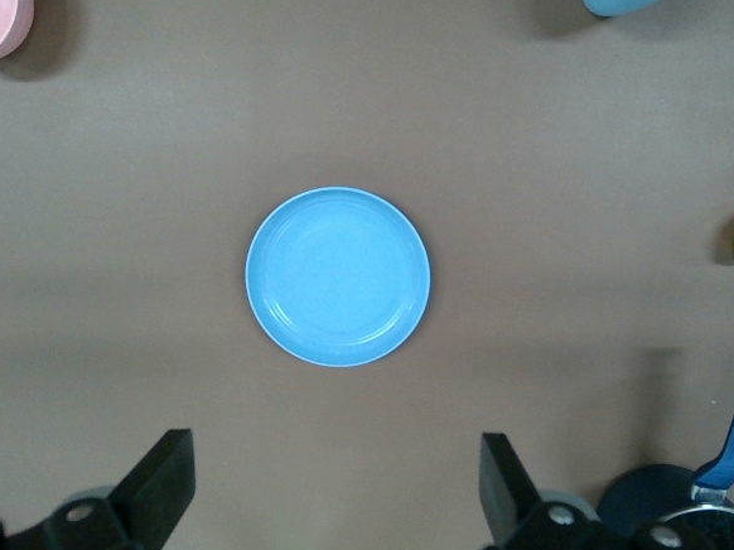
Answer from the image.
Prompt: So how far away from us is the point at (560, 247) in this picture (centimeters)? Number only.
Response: 53.2

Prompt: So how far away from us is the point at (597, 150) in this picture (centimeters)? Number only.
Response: 50.9

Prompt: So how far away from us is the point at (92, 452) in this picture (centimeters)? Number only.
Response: 60.2

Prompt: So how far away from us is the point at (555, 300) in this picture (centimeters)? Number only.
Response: 54.5

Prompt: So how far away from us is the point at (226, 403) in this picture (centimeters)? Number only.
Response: 58.3

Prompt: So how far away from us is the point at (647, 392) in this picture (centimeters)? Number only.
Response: 56.5

